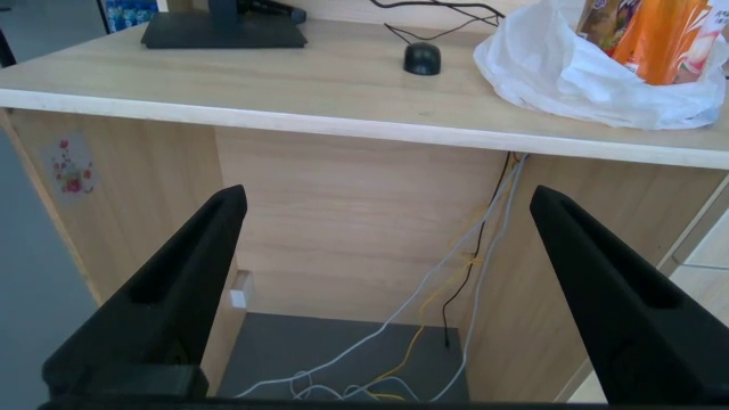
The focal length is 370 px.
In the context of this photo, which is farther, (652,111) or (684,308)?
(652,111)

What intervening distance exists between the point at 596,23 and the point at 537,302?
20.82 inches

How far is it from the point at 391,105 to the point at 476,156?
1.745 ft

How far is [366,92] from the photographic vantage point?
41.6 centimetres

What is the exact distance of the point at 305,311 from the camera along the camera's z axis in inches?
49.69

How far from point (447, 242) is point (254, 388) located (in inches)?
27.60

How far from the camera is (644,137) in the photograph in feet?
1.22

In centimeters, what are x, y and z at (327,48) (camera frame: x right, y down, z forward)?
(-4.8, -24.5, 54.3)

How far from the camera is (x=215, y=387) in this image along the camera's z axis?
1.07 metres

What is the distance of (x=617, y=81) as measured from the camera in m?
0.32

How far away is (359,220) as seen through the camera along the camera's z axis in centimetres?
99.9

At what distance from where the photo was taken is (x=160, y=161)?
666 millimetres

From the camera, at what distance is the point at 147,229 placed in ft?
2.25

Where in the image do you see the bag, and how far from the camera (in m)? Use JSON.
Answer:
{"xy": [581, 68], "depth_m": 0.327}

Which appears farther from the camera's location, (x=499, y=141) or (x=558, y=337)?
(x=558, y=337)

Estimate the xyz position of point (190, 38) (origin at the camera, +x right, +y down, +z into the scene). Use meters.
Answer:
(-0.233, -0.245, 0.507)

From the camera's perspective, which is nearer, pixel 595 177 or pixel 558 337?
pixel 595 177

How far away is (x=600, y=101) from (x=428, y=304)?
0.92m
